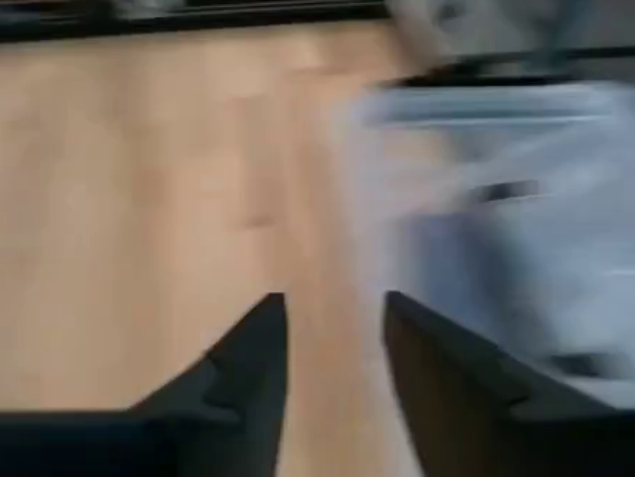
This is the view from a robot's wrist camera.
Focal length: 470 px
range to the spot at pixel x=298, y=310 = 36.1 centimetres
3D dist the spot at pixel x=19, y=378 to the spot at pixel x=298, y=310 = 20.1 centimetres
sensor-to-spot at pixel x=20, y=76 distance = 48.1 centimetres
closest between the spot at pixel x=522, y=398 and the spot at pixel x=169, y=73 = The spot at pixel x=522, y=398
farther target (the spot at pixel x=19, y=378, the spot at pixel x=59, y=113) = The spot at pixel x=59, y=113
